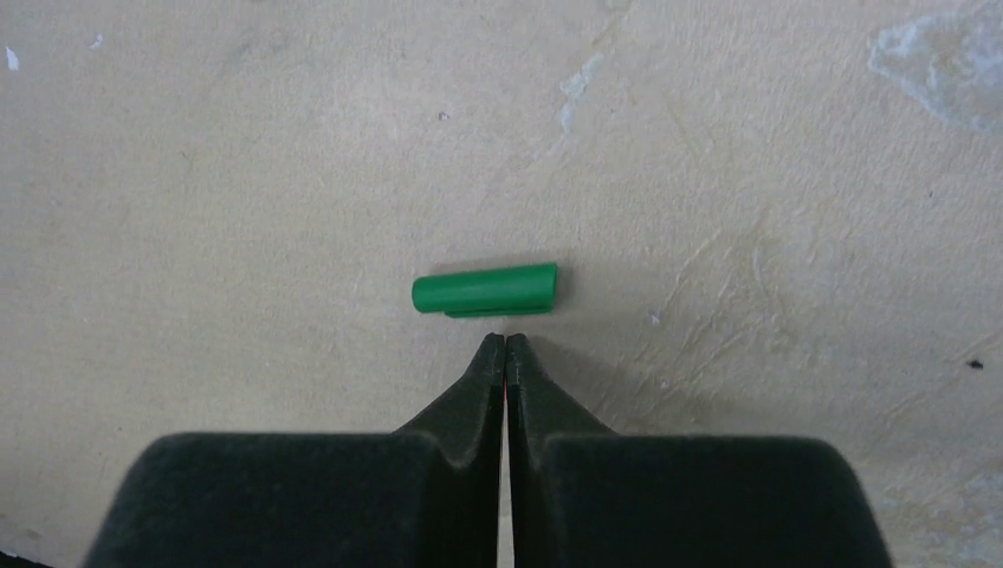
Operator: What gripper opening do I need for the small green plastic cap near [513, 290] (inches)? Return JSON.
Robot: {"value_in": 0.5}
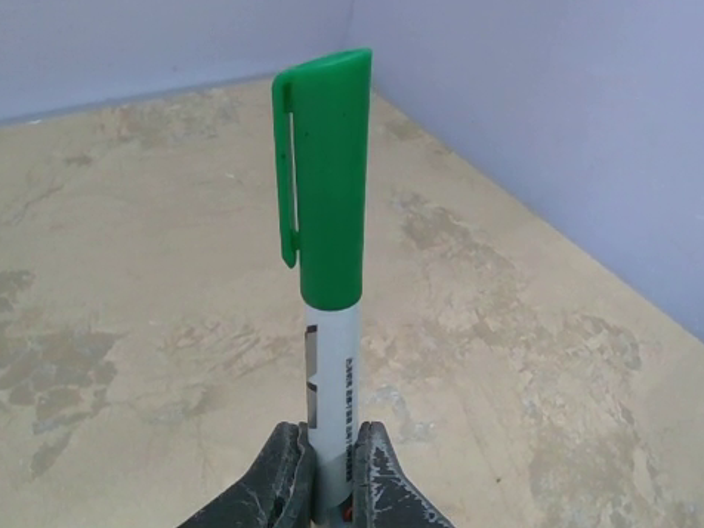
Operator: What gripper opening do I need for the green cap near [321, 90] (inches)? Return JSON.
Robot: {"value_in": 0.6}
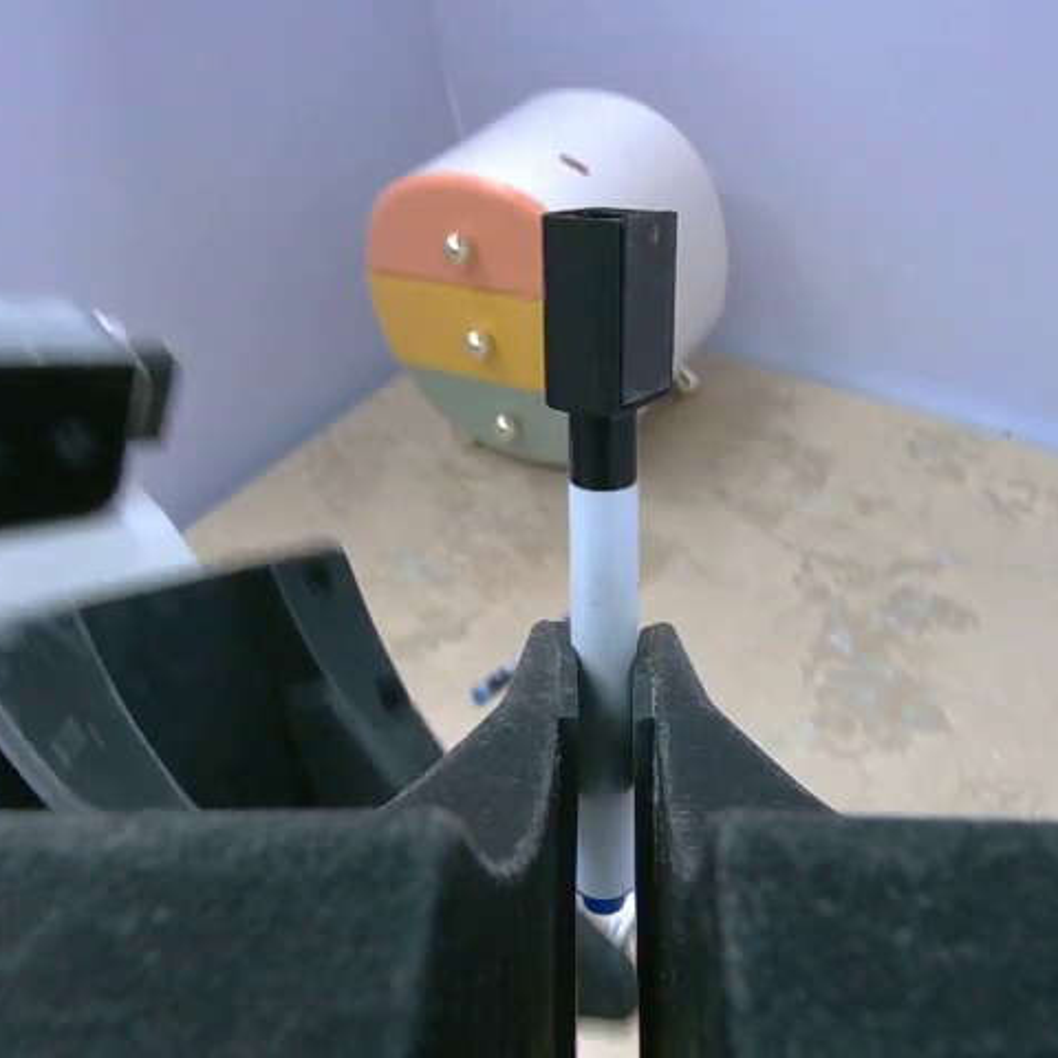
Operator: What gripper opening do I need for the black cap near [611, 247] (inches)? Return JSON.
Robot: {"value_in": 0.6}
